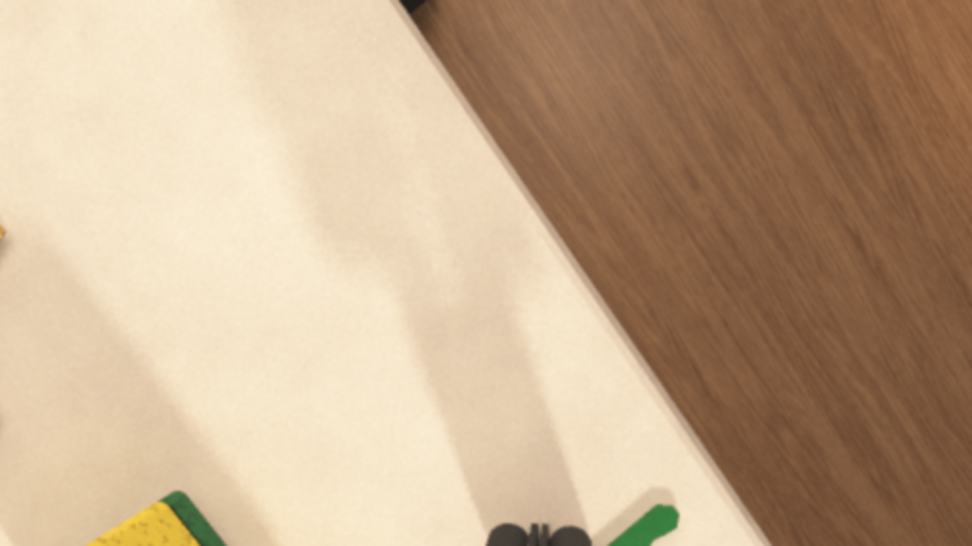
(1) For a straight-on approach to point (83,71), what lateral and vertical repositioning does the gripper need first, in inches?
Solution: 4.3 inches left, 4.7 inches up
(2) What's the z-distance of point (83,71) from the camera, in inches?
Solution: roughly 5.5 inches
